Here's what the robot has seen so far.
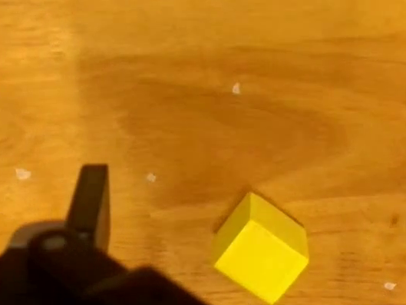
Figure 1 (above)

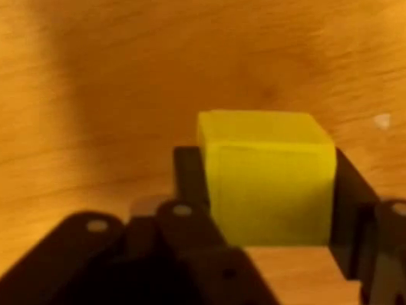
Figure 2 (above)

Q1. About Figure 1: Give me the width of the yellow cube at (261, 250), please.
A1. About 0.04 m

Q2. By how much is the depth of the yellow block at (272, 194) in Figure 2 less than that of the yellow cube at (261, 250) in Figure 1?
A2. 0.10 m

